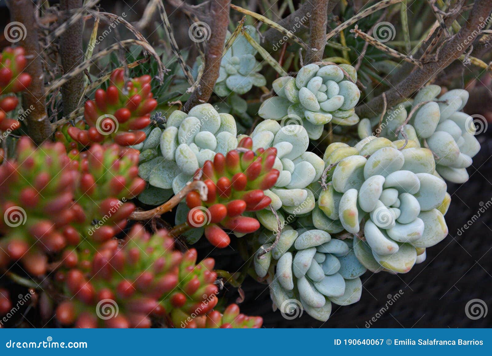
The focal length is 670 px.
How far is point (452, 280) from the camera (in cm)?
42.8
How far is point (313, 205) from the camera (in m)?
0.352
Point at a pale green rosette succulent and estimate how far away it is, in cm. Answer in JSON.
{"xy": [385, 202], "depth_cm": 33.9}
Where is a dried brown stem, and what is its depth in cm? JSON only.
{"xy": [172, 201], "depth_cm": 32.1}
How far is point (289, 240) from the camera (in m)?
0.352
